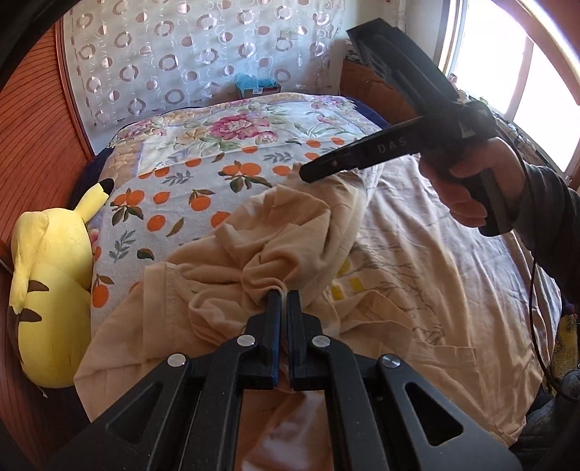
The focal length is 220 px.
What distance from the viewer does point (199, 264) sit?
154mm

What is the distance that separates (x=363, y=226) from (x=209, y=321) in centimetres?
15.3

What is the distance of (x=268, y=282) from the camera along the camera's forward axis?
12.7 centimetres

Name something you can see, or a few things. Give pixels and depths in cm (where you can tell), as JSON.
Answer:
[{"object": "beige T-shirt", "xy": [417, 290], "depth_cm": 16.2}, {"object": "orange-print cloth", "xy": [174, 203], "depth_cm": 20.5}, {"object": "yellow plush toy", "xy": [47, 290]}, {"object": "floral bedspread", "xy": [235, 123], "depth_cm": 87.4}]

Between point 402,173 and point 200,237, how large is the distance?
0.812 ft

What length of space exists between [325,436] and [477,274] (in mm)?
206

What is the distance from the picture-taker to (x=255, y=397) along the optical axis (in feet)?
0.360

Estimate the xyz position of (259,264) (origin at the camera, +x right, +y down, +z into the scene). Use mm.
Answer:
(-16, 12, 139)

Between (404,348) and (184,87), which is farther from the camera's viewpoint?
(184,87)

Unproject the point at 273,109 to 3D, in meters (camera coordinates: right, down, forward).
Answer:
(-0.055, -0.672, 0.979)

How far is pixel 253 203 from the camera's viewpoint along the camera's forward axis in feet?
0.584

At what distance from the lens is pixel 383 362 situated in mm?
64

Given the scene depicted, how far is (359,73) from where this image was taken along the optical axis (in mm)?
1450

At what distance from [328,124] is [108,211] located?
96.6 centimetres

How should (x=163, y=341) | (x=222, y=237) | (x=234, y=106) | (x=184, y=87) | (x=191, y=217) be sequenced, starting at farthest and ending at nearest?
(x=184, y=87) > (x=234, y=106) > (x=191, y=217) > (x=222, y=237) > (x=163, y=341)

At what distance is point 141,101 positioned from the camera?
1215 millimetres

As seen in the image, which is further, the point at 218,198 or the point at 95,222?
the point at 95,222

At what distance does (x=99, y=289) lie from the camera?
0.143 metres
